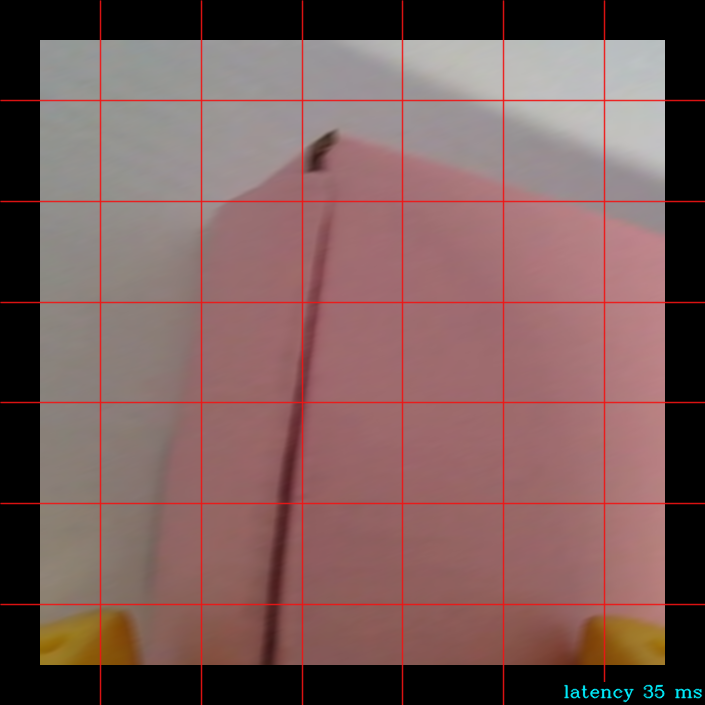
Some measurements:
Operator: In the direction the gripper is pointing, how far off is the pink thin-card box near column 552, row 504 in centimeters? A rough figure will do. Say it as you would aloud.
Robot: one centimetre
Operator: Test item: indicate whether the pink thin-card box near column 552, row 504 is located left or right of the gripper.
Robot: right
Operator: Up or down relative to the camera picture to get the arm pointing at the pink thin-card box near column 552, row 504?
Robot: up
